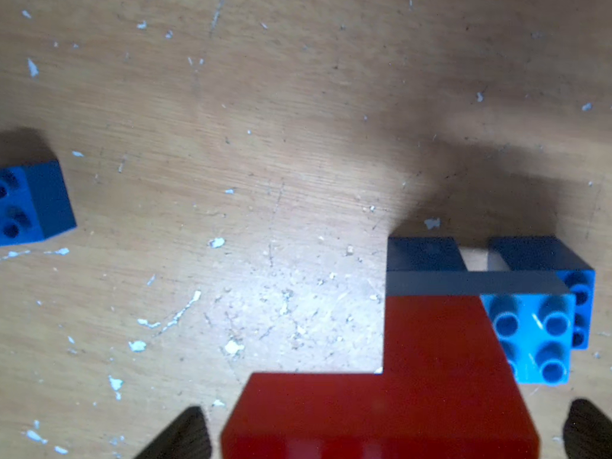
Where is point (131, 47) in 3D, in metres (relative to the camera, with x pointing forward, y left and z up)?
(0.184, 0.073, 0.074)

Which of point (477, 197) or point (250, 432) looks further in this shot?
point (477, 197)

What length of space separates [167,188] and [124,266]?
0.045 metres

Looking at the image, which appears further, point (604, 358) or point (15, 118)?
point (15, 118)

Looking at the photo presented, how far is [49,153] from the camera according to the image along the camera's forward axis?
20.6 cm

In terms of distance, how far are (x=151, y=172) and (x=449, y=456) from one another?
17.0 centimetres

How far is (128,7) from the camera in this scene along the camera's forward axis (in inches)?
7.06

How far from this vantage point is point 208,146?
0.189 meters

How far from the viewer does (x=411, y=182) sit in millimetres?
174

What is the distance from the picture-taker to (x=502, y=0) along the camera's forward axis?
0.478ft

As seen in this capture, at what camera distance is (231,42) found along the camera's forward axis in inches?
6.86

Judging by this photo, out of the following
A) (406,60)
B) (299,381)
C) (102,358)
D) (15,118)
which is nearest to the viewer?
(299,381)

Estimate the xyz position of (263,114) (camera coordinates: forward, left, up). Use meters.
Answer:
(0.180, 0.017, 0.048)

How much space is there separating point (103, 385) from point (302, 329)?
0.111 metres

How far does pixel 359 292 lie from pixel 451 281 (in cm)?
6.7

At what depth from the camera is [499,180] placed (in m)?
0.165

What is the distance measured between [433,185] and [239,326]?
0.381 ft

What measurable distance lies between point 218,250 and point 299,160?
0.058m

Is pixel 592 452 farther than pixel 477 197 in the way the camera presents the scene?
No

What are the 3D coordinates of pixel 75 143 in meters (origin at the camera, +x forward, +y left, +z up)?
(0.202, 0.102, 0.038)

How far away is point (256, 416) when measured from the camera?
8.6cm

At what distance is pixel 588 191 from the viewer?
0.519 feet

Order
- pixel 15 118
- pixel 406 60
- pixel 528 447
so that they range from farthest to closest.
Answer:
pixel 15 118, pixel 406 60, pixel 528 447
